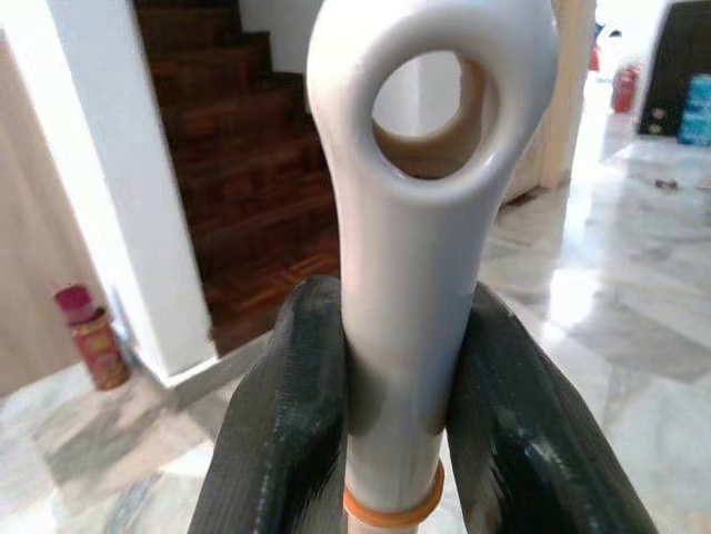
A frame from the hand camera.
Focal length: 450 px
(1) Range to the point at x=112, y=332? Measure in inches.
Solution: roughly 48.4 inches
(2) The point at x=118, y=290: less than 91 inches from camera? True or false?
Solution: true
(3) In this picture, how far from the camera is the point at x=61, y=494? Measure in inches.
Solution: roughly 38.2 inches
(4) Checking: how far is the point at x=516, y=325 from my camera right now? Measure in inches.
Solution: roughly 3.1 inches
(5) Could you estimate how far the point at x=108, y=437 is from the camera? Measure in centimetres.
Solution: roughly 110.1 centimetres
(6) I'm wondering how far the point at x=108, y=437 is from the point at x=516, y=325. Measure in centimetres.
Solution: roughly 127.8 centimetres
